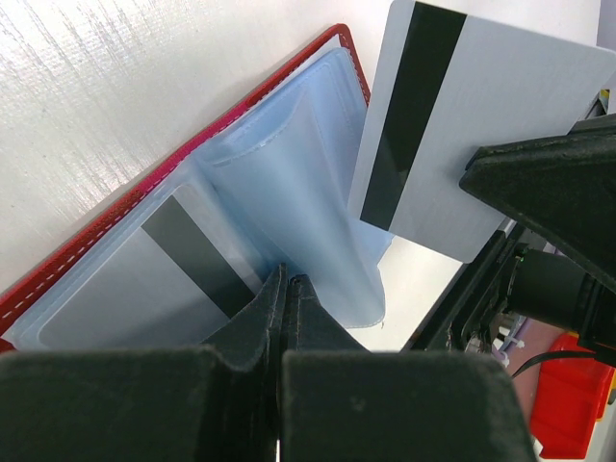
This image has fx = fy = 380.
Depth of the point at column 222, row 88 from the viewer? I need it in inches.
Maybe 4.7 inches.
How far from the camera would you say the point at column 47, row 312 is? I need it in inches.
3.6 inches or so.
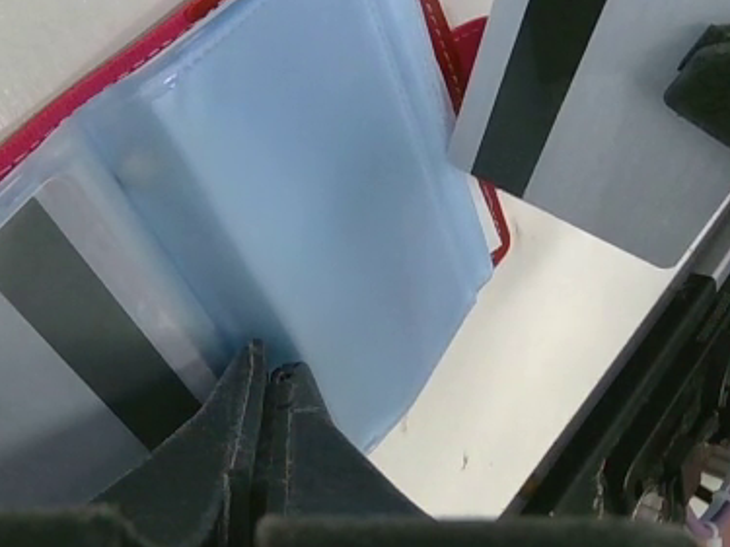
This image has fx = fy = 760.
Depth of the point at column 232, row 440 from the viewer? I need it in inches.
Maybe 3.9 inches.
How far from the camera would you say the point at column 460, row 6 is? I need it in inches.
6.8 inches or so.
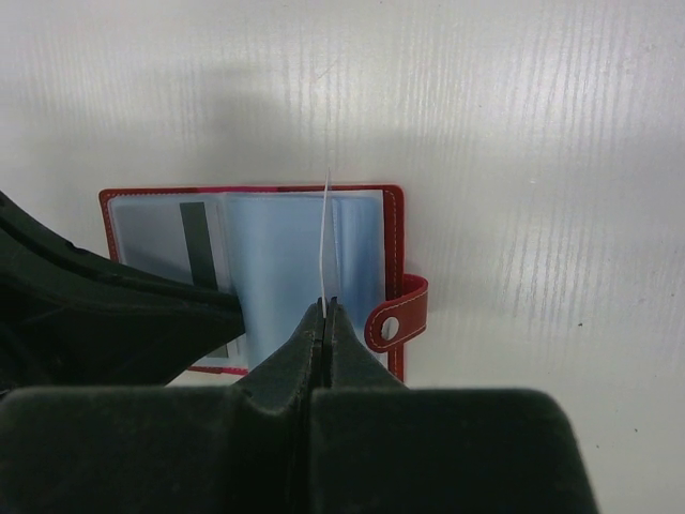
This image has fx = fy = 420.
Depth of the point at column 278, row 379 from the viewer? I need it in inches.
Maybe 3.3 inches.
How far from the camera would you say the point at column 595, row 442 is? I need it in inches.
7.8 inches or so.
